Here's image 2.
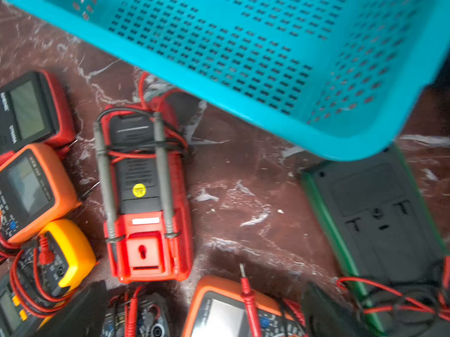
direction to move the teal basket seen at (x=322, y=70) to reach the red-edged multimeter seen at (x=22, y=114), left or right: left
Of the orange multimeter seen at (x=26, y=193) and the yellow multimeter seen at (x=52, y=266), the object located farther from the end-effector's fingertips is the orange multimeter.
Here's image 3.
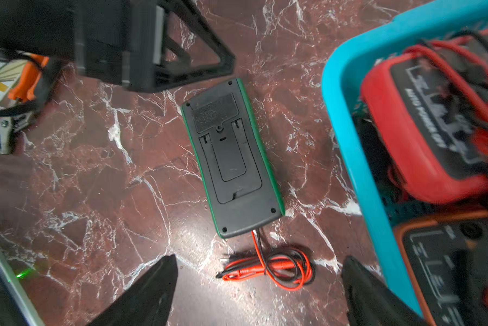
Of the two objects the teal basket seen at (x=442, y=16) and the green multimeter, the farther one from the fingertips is the teal basket.
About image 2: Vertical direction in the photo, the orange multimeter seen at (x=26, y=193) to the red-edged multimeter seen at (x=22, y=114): up.
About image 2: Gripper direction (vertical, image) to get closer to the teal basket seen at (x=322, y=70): up.
